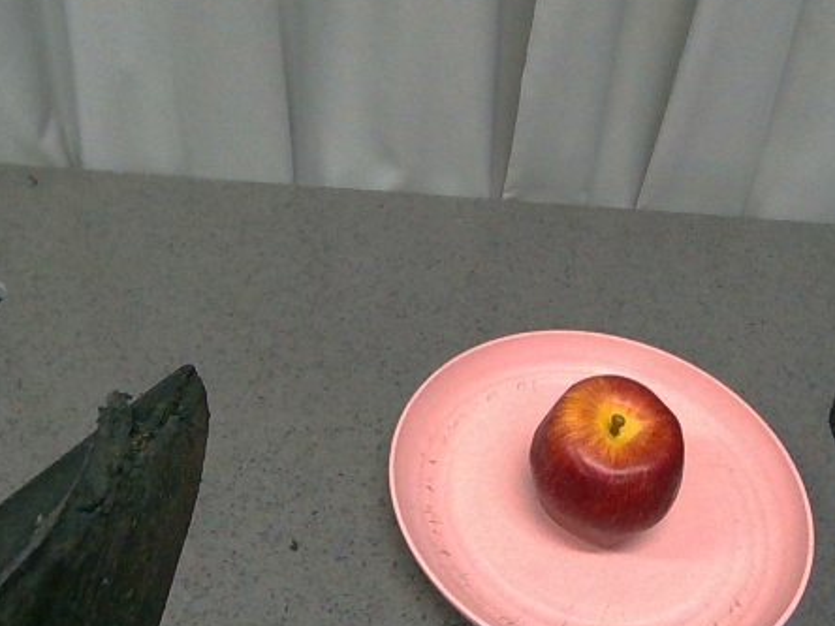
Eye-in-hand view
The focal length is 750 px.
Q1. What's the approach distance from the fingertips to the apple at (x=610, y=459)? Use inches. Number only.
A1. 7.4

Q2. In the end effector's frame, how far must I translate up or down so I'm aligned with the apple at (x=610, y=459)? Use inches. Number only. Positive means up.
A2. -8.0

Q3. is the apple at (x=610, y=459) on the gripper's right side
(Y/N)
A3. Y

